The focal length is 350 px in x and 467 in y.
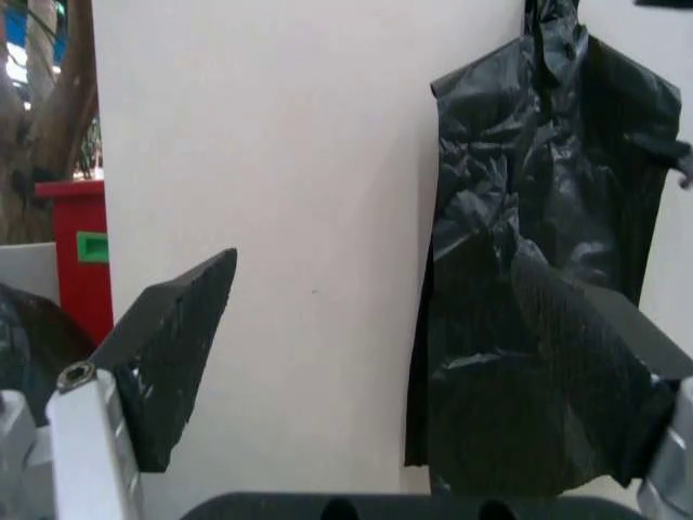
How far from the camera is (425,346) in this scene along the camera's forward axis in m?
0.46

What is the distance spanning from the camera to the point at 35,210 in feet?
2.40

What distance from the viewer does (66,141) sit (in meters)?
0.75

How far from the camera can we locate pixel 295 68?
1.474 feet

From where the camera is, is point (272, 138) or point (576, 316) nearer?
point (576, 316)

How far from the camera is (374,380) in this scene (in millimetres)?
518

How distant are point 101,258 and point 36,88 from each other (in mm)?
381

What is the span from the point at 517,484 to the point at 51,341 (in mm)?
614

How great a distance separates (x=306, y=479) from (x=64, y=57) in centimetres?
79.3

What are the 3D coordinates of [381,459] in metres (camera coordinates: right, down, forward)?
(0.057, 0.227, 0.538)

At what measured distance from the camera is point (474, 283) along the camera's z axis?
0.42 metres

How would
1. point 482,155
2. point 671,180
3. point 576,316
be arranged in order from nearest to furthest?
point 576,316, point 482,155, point 671,180

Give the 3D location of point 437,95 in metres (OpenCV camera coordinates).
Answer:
(0.104, -0.141, 0.390)

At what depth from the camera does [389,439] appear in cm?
53.4

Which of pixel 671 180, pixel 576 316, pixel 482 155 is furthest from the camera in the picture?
pixel 671 180

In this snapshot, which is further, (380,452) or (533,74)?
(380,452)

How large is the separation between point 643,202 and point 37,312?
0.81 meters

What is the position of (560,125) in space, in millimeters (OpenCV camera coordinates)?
(268, -129, 431)

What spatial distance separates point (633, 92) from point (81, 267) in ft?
2.79

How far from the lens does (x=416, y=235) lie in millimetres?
491

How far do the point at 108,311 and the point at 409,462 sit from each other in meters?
0.55

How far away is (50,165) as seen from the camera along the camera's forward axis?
2.465 feet
